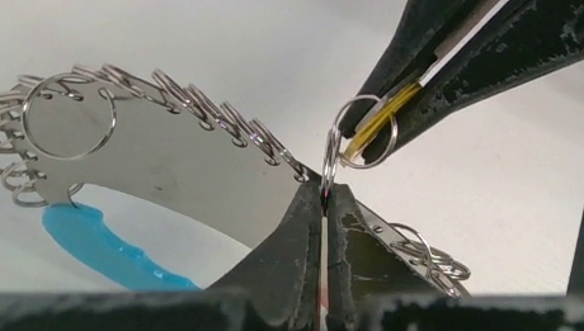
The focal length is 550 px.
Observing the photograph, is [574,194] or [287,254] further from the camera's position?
[574,194]

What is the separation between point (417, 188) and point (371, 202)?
31 millimetres

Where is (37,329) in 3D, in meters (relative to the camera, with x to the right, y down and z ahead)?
(-0.015, 0.010, 0.034)

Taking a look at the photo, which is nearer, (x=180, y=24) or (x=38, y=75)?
(x=38, y=75)

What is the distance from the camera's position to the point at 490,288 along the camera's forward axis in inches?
11.25

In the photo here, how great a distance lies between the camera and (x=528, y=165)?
342 mm

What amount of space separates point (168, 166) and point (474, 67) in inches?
3.37

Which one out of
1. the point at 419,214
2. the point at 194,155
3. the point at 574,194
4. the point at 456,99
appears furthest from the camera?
the point at 574,194

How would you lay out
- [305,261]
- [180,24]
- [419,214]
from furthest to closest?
[180,24], [419,214], [305,261]

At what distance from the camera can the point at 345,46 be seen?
1.247 feet

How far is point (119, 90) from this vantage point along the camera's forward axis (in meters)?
0.14

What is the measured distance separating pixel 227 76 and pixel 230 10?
0.213ft

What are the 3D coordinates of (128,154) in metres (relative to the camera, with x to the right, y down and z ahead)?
(-0.044, -0.003, 0.153)

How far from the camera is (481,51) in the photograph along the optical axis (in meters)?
0.11

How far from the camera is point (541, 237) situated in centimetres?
31.0

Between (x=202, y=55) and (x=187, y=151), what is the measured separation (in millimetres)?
215

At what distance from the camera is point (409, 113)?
0.428 feet

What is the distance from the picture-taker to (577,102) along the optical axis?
0.39 meters

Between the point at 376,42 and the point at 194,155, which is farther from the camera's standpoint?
the point at 376,42

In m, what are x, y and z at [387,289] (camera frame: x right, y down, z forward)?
(0.014, 0.018, 0.081)

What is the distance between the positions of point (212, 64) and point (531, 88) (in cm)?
22.9

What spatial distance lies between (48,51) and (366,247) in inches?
11.59

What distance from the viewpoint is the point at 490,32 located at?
0.347 ft
